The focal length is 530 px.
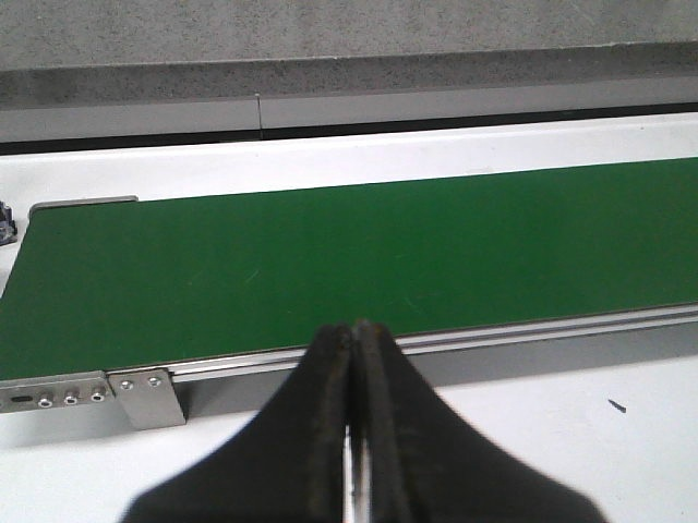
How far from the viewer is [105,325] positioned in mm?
336

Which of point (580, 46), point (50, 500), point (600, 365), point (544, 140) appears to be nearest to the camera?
point (50, 500)

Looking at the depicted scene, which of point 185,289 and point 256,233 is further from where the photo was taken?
point 256,233

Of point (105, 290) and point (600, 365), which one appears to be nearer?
point (105, 290)

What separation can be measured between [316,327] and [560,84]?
0.429 metres

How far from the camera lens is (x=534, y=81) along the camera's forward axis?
581 millimetres

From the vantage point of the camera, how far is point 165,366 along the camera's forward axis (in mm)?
318

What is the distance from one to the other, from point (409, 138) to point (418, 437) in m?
0.547

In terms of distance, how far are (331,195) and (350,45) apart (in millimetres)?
199

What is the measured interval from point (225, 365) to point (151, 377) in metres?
0.043

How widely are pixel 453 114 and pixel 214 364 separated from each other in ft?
1.355

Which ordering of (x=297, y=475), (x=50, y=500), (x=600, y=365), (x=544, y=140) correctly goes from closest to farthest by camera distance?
1. (x=297, y=475)
2. (x=50, y=500)
3. (x=600, y=365)
4. (x=544, y=140)

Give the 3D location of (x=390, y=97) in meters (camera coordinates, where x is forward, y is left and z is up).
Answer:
(0.580, -0.045, 0.152)

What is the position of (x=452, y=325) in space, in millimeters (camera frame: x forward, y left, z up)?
(343, -65, -56)

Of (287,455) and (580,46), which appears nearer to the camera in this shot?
(287,455)

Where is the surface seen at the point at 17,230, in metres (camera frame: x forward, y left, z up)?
(0.482, 0.296, 0.006)

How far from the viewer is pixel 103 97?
524mm

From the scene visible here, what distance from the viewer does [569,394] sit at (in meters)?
0.386

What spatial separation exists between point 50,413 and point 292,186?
281 mm

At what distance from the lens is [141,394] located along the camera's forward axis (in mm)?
329

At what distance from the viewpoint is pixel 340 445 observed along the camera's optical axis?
7.7cm

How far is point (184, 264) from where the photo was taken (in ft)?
1.224

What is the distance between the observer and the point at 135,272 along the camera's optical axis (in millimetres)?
366
